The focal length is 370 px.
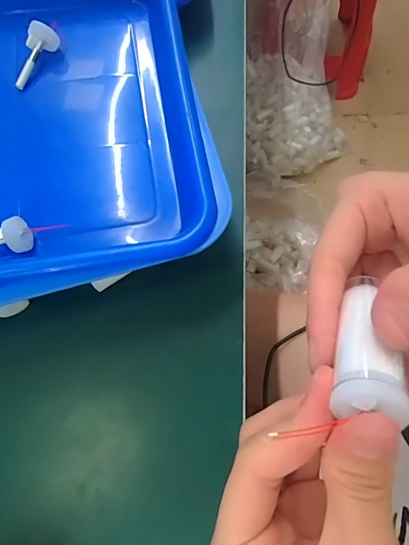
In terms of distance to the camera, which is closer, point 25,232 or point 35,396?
point 25,232

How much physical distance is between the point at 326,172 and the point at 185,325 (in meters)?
0.96

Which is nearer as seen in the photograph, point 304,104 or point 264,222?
point 264,222

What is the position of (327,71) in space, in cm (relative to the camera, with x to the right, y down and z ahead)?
(36.4, -59.6, 110.1)

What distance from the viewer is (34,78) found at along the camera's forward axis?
0.29 meters

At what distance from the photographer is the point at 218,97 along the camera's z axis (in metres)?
0.31

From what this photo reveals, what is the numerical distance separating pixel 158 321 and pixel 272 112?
882mm

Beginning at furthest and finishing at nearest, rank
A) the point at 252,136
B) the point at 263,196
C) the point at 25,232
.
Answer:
the point at 252,136, the point at 263,196, the point at 25,232

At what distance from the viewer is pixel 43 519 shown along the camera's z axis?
0.733 feet

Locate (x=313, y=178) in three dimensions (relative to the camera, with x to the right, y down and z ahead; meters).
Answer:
(0.317, -0.272, 1.077)

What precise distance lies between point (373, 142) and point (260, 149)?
393 mm

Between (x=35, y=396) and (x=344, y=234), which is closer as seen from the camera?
(x=344, y=234)

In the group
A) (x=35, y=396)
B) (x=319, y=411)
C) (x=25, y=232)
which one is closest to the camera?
(x=319, y=411)

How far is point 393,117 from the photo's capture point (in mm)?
1145

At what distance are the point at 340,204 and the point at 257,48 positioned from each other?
2.965 ft

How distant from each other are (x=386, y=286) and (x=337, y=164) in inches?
42.50

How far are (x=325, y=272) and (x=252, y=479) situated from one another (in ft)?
0.25

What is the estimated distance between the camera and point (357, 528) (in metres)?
0.11

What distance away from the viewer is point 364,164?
110.6cm

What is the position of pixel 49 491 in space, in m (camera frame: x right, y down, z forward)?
(-0.096, 0.137, 0.231)

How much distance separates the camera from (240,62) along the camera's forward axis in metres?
0.32

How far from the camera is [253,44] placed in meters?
0.88

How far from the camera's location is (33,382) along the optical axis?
0.840ft
